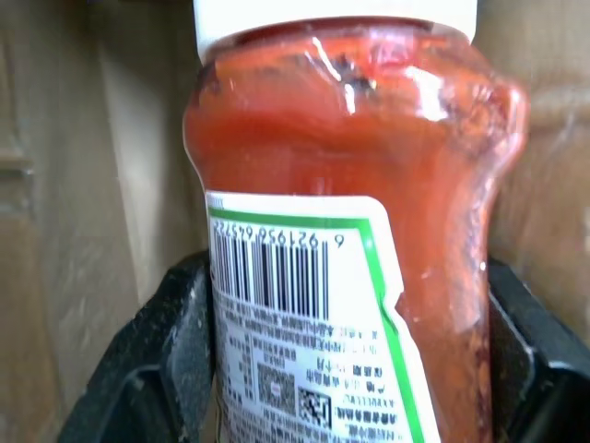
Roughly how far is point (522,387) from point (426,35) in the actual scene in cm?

Roughly 6.1 cm

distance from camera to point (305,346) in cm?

Roughly 6.1 cm

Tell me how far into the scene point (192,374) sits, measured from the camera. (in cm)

Roughly 7.1 cm

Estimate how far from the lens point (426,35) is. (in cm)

Roughly 6.0 cm

